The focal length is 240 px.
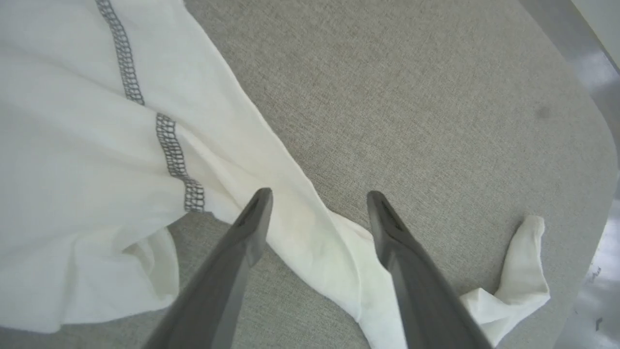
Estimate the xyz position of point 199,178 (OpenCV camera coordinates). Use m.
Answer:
(-0.054, 0.003, 0.117)

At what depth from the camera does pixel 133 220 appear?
0.100 m

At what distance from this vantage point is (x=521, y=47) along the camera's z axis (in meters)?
0.213

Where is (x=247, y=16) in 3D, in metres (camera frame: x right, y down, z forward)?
(-0.035, -0.088, 0.134)

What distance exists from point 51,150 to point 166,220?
0.174 ft

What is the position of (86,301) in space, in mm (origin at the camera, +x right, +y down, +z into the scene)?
(-96, 56, 98)

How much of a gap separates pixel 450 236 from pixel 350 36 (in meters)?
0.159

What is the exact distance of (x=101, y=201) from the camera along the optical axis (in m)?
0.095

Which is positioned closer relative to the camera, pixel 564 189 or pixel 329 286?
pixel 329 286

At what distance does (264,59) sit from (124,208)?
0.103 meters

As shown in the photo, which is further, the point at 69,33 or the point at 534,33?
the point at 534,33

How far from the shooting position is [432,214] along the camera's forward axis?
6.74 inches

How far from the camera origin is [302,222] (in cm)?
14.0

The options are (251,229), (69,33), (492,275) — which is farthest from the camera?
(492,275)

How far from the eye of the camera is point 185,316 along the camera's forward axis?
0.183 feet

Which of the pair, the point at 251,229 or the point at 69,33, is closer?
the point at 251,229

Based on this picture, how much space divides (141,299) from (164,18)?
139 mm

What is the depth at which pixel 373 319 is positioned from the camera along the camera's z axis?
154 millimetres

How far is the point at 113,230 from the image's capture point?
9.7cm

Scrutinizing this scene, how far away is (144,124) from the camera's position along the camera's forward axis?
10.9cm

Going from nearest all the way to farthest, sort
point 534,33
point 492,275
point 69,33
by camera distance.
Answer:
point 69,33, point 492,275, point 534,33

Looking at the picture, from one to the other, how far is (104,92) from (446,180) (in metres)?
0.211

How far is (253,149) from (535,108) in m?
0.258
